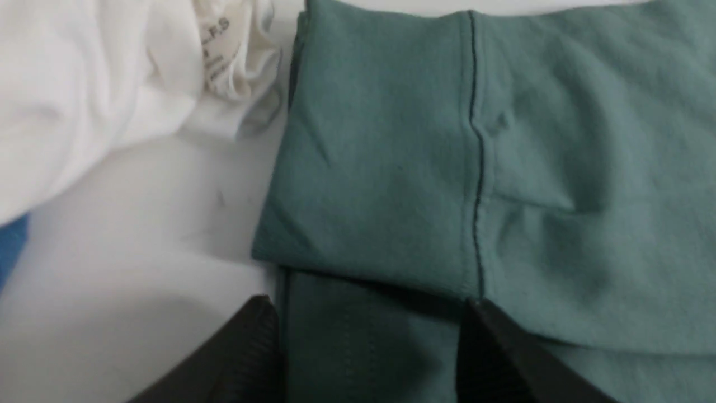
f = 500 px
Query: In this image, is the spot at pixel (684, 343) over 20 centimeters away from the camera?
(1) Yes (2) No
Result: (2) No
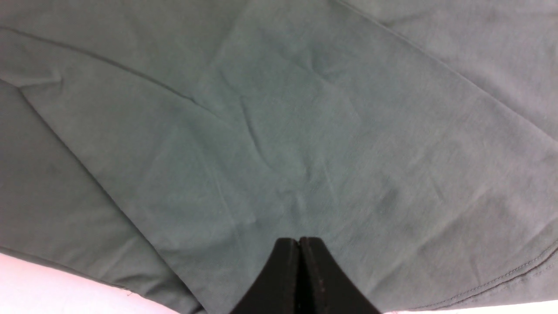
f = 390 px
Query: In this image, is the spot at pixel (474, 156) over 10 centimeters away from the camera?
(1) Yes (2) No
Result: (1) Yes
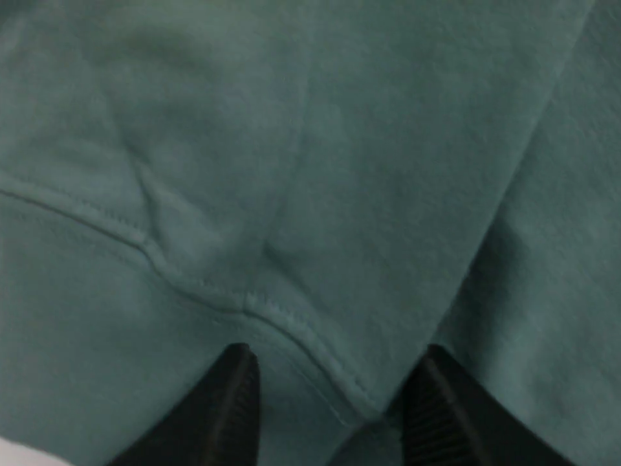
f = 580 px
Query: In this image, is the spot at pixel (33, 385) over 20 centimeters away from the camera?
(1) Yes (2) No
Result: (2) No
